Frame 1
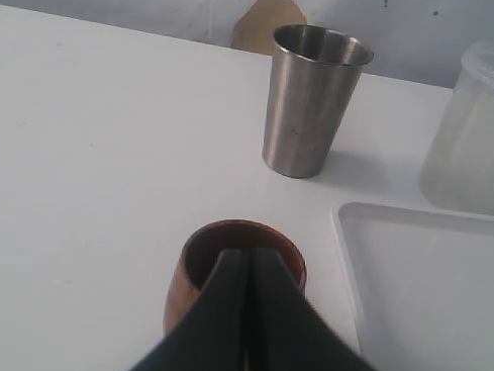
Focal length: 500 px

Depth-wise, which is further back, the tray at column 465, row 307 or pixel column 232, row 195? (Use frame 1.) pixel column 232, row 195
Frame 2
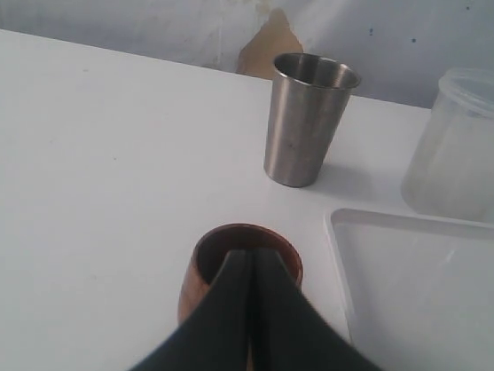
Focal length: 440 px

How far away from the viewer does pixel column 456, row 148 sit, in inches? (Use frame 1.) 17.6
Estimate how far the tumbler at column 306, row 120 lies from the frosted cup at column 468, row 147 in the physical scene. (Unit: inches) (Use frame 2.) 6.1
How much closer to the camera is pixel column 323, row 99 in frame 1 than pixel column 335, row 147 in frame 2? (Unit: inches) 6.3
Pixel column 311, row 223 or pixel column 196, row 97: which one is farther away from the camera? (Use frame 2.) pixel column 196, row 97
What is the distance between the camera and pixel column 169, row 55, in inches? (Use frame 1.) 26.4
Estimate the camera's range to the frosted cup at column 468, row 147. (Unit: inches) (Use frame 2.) 16.5
